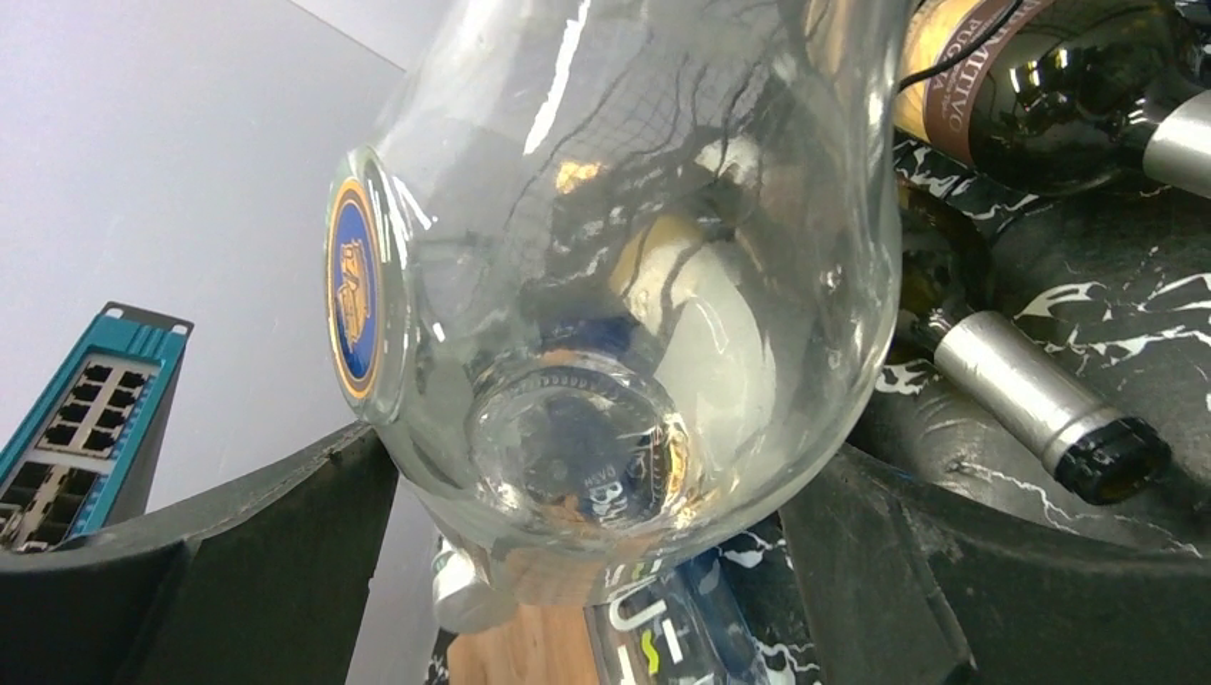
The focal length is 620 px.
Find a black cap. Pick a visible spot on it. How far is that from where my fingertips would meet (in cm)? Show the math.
Where the fingertips would meet: pixel (584, 422), depth ~ 14.9 cm
Black cap: pixel (1111, 463), depth ~ 17.5 cm
Ahead = object depth - fingertip depth = 17.5 - 14.9 = 2.6 cm
Right of the fingertips ~ 15.1 cm
Down from the fingertips ~ 1.5 cm
Total distance = sqrt(ahead**2 + right**2 + down**2) = sqrt(2.6**2 + 15.1**2 + 1.5**2) = 15.4 cm
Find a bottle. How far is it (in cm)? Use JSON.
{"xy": [1070, 107], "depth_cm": 21.9}
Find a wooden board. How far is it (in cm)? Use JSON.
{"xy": [536, 650], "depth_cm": 44.1}
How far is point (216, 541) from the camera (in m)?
0.074
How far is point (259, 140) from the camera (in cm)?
55.7
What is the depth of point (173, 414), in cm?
50.6
